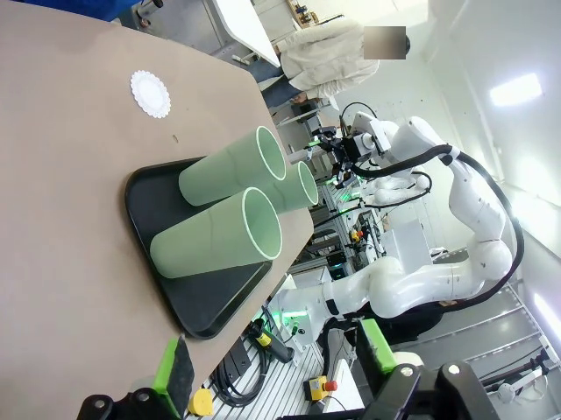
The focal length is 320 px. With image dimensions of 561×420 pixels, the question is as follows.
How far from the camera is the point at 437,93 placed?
12.205 feet

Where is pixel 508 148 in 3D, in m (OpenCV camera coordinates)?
(2.674, -0.778, 2.998)

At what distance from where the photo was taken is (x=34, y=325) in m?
0.22

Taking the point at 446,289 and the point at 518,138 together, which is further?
the point at 518,138

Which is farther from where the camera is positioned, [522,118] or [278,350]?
[522,118]

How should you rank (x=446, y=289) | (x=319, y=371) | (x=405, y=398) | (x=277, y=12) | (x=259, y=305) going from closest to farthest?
(x=405, y=398) < (x=259, y=305) < (x=446, y=289) < (x=319, y=371) < (x=277, y=12)

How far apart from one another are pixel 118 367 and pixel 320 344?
1.00 meters

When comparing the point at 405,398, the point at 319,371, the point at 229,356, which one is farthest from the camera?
the point at 319,371

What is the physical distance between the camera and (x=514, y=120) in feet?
8.79

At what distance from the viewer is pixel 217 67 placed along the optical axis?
0.69 m

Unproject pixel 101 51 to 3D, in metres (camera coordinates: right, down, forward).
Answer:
(-0.260, -0.236, 0.362)

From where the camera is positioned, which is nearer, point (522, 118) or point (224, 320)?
point (224, 320)

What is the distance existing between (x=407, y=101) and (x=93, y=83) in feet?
13.82

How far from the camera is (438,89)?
12.135 feet

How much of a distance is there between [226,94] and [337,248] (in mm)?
2015

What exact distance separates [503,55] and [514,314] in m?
3.08

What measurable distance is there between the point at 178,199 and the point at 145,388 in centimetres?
39.9

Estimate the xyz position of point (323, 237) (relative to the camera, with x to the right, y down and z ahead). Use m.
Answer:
(0.347, 0.190, 2.568)

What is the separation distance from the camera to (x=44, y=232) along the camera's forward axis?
25.3 centimetres

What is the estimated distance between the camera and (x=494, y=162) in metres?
3.44

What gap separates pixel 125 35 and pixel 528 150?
3.64 meters

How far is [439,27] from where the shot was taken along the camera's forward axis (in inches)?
127.55

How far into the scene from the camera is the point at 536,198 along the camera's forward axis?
8.825 feet
